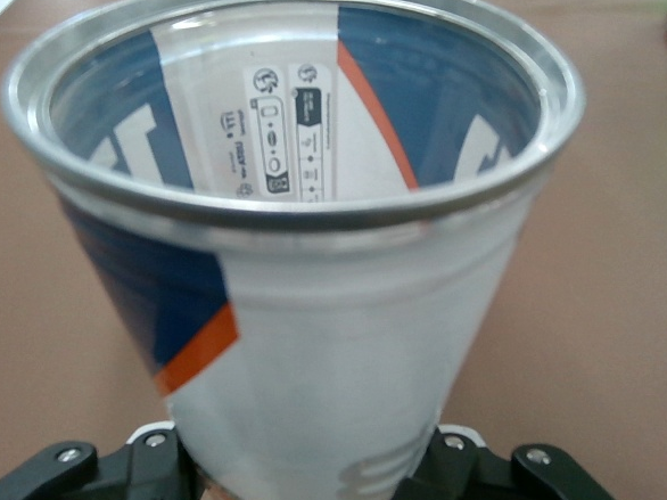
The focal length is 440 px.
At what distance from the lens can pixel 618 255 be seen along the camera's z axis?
0.306 m

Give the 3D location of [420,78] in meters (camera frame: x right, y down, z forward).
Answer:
(0.025, -0.050, 0.128)

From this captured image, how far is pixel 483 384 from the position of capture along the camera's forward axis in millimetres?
244

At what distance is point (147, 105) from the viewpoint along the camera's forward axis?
0.110 meters

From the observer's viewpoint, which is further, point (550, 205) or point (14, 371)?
point (550, 205)

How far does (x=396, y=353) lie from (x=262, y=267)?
34 millimetres

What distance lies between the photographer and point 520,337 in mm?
264

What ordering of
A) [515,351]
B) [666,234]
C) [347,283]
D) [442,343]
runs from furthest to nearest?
1. [666,234]
2. [515,351]
3. [442,343]
4. [347,283]

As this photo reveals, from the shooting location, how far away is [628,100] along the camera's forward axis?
1.470 feet

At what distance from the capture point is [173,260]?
64 mm

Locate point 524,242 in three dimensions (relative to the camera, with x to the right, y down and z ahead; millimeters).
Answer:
(138, -6, 316)

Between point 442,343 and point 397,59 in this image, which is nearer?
point 442,343

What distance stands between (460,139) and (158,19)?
0.084m

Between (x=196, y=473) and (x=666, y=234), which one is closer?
(x=196, y=473)

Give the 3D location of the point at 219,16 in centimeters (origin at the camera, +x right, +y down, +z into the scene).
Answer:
(-2.9, -5.9, 11.1)

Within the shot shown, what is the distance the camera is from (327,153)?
0.483 ft

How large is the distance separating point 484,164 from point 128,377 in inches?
8.68

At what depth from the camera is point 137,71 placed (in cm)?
10.2

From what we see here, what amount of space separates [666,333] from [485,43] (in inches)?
9.76

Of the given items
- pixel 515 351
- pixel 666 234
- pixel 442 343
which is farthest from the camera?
pixel 666 234

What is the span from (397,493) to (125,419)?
0.619 feet

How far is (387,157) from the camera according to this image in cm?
14.5

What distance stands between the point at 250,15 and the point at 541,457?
13.4cm
